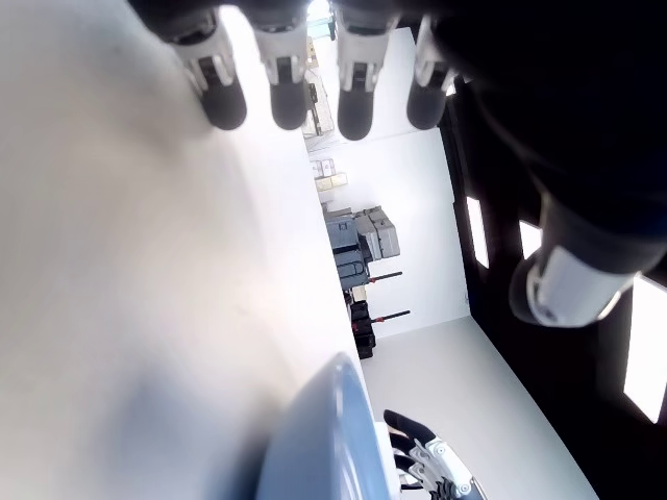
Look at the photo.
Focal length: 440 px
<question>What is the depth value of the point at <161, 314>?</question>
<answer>3.2 in</answer>
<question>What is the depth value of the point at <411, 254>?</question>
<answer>156.1 in</answer>
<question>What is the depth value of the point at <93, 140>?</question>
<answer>2.6 in</answer>
